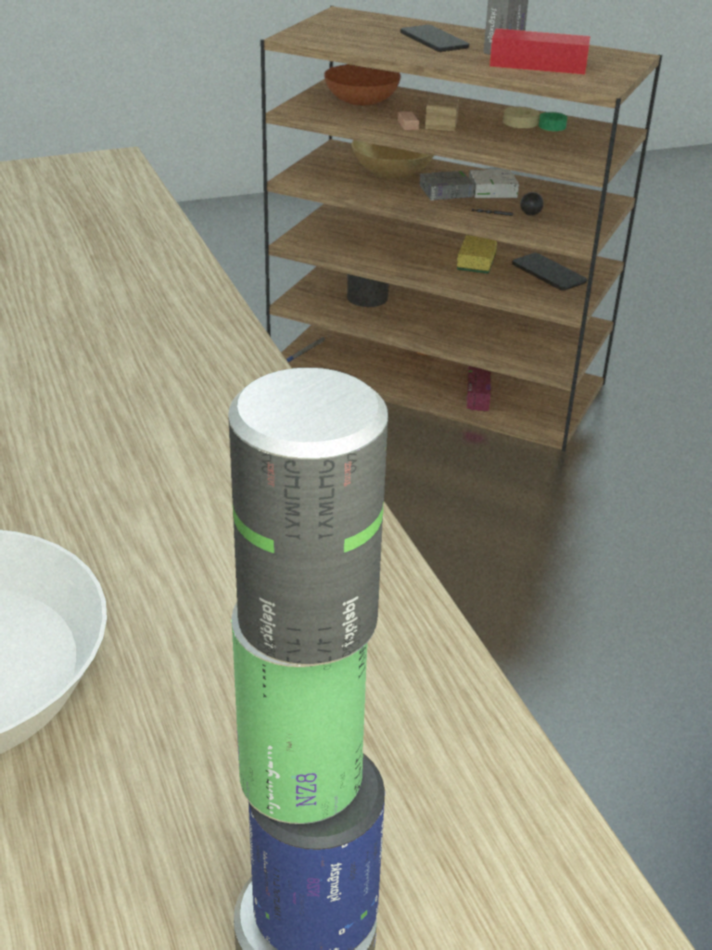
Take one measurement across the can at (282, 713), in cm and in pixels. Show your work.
Actual size ≈ 6.3 cm
Endpoints: (236, 713), (363, 713)
Size in pixels = 363 − 236 = 127 px
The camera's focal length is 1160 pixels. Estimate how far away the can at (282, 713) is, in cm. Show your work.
Distance from the camera = focal length × actual size ÷ size in pixels = 1160 × 6.3 ÷ 127 = 57.5 cm
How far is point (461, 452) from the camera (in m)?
2.23
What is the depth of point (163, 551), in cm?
100.7
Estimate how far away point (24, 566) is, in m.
0.95
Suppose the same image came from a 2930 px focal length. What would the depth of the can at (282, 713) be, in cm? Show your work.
Distance from the camera = focal length × actual size ÷ size in pixels = 2930 × 6.3 ÷ 127 = 145.3 cm
